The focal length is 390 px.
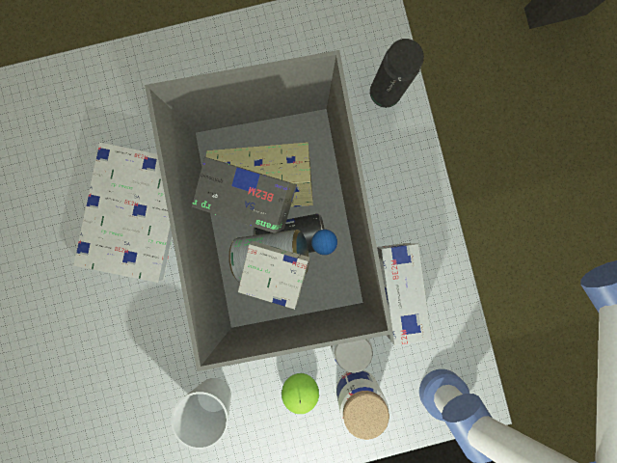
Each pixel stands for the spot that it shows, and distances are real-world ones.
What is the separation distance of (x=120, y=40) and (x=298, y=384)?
0.708 metres

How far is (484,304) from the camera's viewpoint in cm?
168.4

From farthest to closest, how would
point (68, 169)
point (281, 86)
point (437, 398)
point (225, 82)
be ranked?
point (68, 169) → point (437, 398) → point (281, 86) → point (225, 82)

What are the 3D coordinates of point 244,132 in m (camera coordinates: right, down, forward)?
(-0.120, -0.185, 0.728)

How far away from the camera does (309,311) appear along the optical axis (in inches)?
28.55

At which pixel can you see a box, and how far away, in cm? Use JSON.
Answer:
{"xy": [273, 274], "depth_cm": 55.4}

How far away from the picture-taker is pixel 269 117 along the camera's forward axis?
71.7 cm

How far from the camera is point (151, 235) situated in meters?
0.698

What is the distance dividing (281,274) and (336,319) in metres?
0.139

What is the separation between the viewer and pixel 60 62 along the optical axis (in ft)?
2.391

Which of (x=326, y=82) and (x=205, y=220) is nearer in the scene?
(x=326, y=82)

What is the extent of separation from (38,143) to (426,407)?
860mm

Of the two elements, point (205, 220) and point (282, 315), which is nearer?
point (205, 220)

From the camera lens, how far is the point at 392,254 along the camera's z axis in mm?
644

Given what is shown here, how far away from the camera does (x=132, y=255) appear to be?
27.43 inches

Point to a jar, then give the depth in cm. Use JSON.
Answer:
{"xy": [396, 72], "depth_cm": 58.8}

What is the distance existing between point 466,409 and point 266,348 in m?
0.313

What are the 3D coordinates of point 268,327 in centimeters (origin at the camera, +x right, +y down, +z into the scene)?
(-6.8, 16.4, 66.5)

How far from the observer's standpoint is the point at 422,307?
643 mm

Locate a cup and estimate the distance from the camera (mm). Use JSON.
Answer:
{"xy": [202, 415], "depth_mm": 702}
